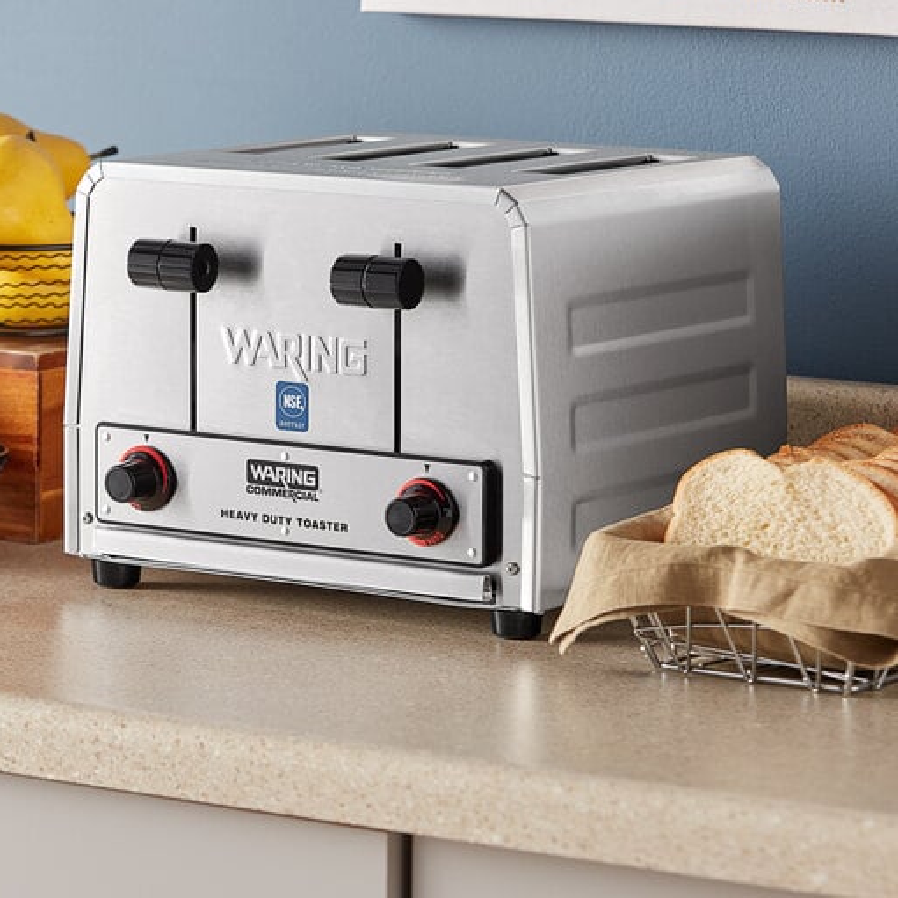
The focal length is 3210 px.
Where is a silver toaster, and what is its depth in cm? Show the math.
Position in the image: (408, 357)
Opposite edges: (65, 405), (777, 315)
Span in pixels = √((777 − 65)² + (405 − 315)²) = 718 px
Actual span ≈ 35.2 cm
Distance from the camera = focal length × actual span ÷ span in pixels = 3210 × 35.2 ÷ 718 = 157.4 cm
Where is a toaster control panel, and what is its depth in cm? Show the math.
Position in the image: (297, 496)
Opposite edges: (97, 471), (498, 517)
Span in pixels = √((498 − 97)² + (517 − 471)²) = 404 px
Actual span ≈ 19.8 cm
Distance from the camera = focal length × actual span ÷ span in pixels = 3210 × 19.8 ÷ 404 = 157.3 cm
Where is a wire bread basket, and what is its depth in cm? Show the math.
Position in the image: (747, 654)
Opposite edges: (631, 622), (895, 679)
Span in pixels = √((895 − 631)² + (679 − 622)²) = 270 px
Actual span ≈ 12.5 cm
Distance from the camera = focal length × actual span ÷ span in pixels = 3210 × 12.5 ÷ 270 = 148.6 cm
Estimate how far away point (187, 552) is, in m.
1.615
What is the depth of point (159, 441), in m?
1.612
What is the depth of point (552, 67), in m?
1.876
